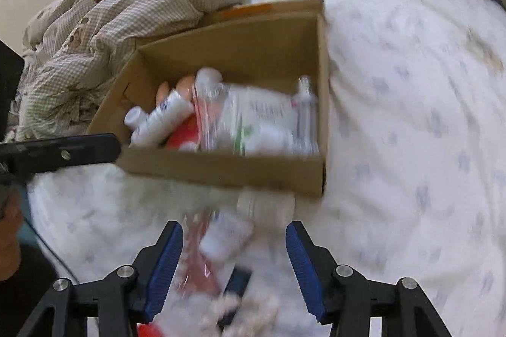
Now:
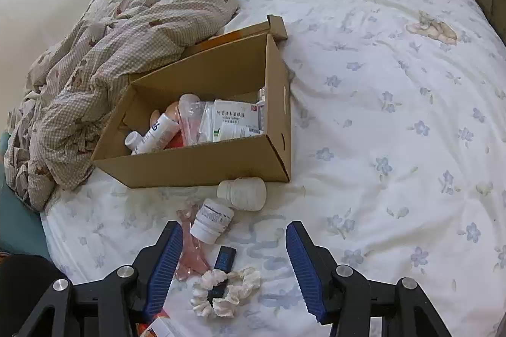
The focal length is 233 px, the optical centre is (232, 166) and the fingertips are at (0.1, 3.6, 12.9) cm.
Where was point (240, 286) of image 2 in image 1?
[255, 314]
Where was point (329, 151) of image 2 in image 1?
[369, 170]
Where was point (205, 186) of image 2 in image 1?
[220, 188]
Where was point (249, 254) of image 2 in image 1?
[267, 278]
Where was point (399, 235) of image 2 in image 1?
[426, 277]
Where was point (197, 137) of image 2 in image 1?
[216, 126]
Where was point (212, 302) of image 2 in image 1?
[222, 330]
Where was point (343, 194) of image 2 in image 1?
[379, 224]
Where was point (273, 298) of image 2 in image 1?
[288, 329]
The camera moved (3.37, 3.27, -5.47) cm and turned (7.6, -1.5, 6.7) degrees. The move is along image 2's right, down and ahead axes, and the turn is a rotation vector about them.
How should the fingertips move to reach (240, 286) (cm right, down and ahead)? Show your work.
Same point in image 1: (255, 314)
Lens distortion: too large to triangulate
Estimated depth ≈ 22.2 cm
Right of the camera ≈ 0.9 cm
Down from the camera ≈ 12.6 cm
From the fingertips = (right, down, depth) - fingertips = (0.9, 12.6, 22.2) - (0.1, 3.6, 12.9) = (0.8, 9.0, 9.3) cm
Between the fingers? no
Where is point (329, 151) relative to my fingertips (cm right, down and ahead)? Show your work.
Same point in image 1: (369, 170)
Lens distortion: too large to triangulate
Estimated depth ≈ 26.1 cm
Right of the camera ≈ 11.6 cm
Down from the camera ≈ -1.8 cm
From the fingertips = (right, down, depth) - fingertips = (11.6, -1.8, 26.1) - (0.1, 3.6, 12.9) = (11.5, -5.4, 13.2) cm
Between the fingers? no
